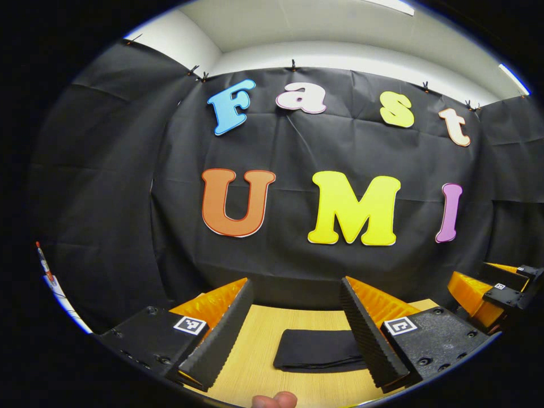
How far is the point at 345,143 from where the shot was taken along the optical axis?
61.0 cm

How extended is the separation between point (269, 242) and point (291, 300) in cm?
29.0

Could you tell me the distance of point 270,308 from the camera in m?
0.642

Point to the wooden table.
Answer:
(256, 351)

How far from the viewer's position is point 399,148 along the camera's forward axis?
572 mm

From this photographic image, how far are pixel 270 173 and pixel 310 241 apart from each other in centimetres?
32.1

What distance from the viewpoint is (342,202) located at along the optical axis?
603mm

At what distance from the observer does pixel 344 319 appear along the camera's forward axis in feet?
1.734

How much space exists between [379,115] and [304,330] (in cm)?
99.4

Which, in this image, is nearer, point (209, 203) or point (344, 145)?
point (344, 145)

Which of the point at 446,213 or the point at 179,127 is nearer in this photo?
the point at 446,213

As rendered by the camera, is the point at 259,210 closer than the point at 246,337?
No

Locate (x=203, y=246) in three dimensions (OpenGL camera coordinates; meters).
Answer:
(-0.290, -0.197, -0.701)

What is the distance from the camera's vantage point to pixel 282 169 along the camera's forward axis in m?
0.665

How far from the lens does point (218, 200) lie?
0.711m

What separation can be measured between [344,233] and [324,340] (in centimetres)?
43.3

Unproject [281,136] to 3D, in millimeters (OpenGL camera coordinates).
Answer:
(32, 305, -672)

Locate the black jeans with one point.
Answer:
(317, 349)

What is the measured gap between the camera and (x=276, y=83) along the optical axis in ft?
2.254

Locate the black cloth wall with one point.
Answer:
[336,261]
